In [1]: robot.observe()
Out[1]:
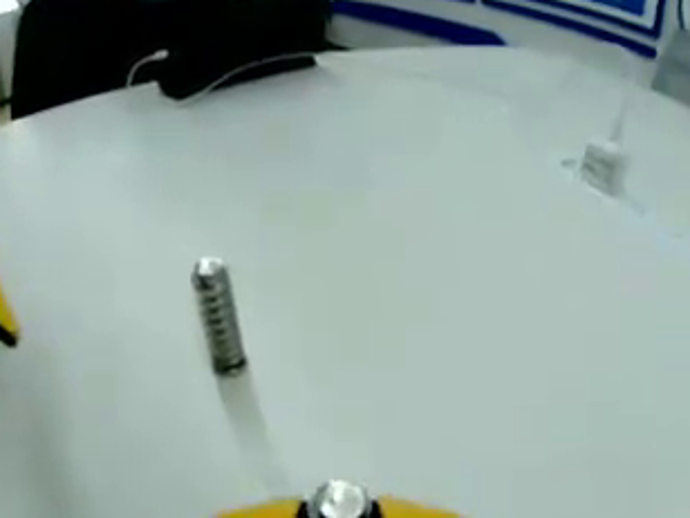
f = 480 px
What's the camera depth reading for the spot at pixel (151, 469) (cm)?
16.0 centimeters
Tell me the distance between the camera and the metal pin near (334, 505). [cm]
10.8 centimeters
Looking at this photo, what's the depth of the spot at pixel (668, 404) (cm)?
18.4 centimeters
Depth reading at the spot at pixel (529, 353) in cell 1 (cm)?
21.4 centimeters
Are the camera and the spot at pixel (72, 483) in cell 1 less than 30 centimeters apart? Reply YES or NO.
YES
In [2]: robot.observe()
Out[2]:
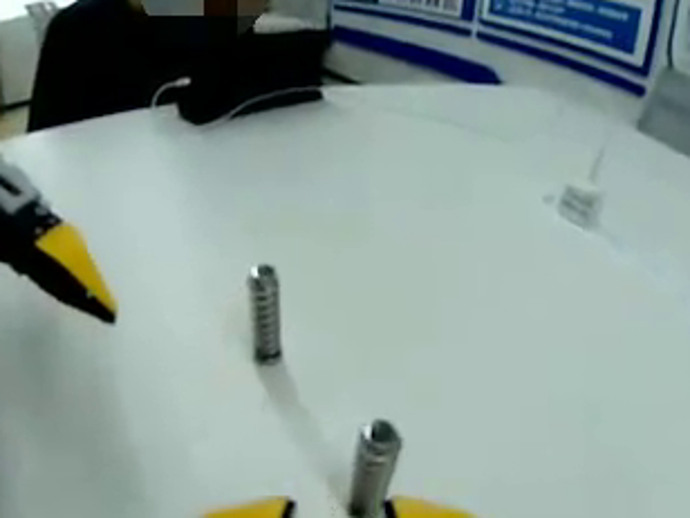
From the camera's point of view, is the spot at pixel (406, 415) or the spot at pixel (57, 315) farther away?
the spot at pixel (57, 315)
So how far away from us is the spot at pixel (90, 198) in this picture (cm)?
40.5 centimeters
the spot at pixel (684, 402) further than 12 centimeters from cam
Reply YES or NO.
YES
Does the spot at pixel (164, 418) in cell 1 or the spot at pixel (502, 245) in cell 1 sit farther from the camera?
the spot at pixel (502, 245) in cell 1
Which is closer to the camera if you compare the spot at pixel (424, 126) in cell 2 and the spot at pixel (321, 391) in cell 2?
the spot at pixel (321, 391) in cell 2
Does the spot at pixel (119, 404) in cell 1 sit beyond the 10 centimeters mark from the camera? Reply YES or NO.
YES
